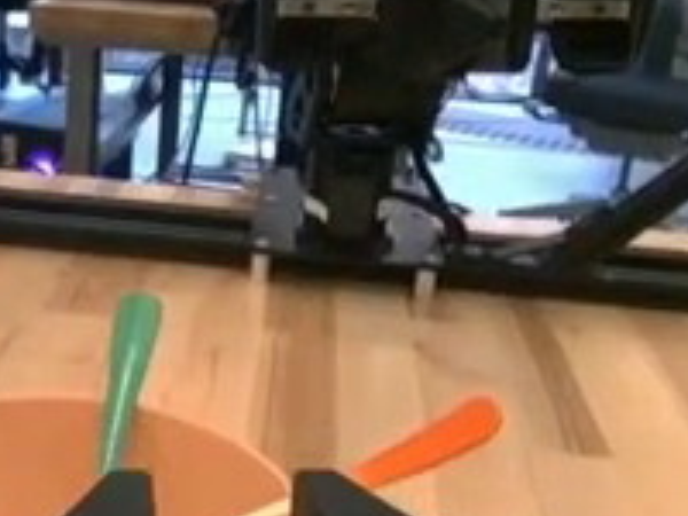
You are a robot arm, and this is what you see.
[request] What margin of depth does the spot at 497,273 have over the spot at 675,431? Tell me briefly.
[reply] Around 0.16 m, I think.
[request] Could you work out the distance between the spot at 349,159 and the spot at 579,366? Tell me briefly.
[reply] The distance is about 0.19 m.
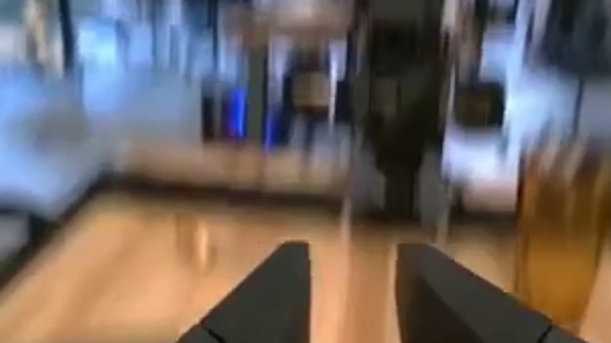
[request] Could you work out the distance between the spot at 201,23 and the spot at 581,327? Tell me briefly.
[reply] The distance is about 3.40 m.
